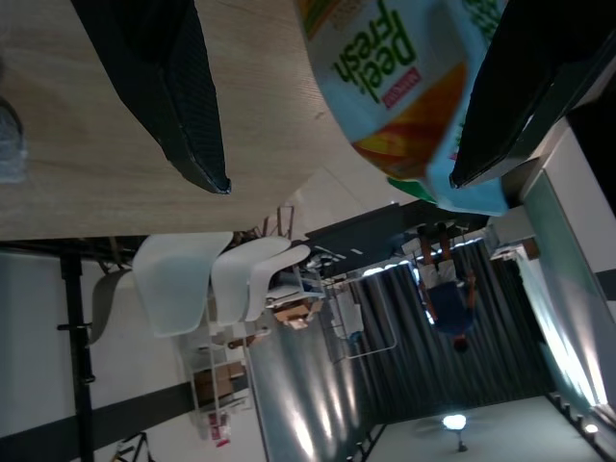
What's the z-distance of the carton @ (385, 77) from the camera? Answer: 15.9 centimeters
What's the z-distance of point (537, 110) from the camera? Answer: 7.3 centimeters
What's the z-distance of point (326, 29) from the camera? Answer: 17.7 centimeters
What's the z-distance of point (450, 71) from the camera? Answer: 14.0 centimeters
What's the z-distance of point (455, 65) from the camera? Answer: 13.9 centimeters
